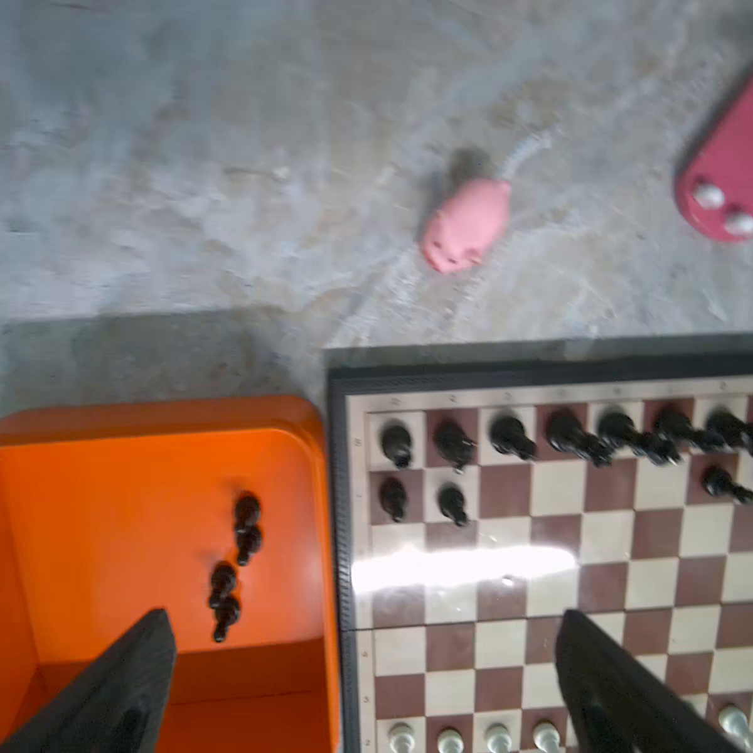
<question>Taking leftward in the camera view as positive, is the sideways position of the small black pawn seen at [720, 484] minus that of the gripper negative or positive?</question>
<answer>negative</answer>
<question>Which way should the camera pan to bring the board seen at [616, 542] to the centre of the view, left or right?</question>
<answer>right</answer>
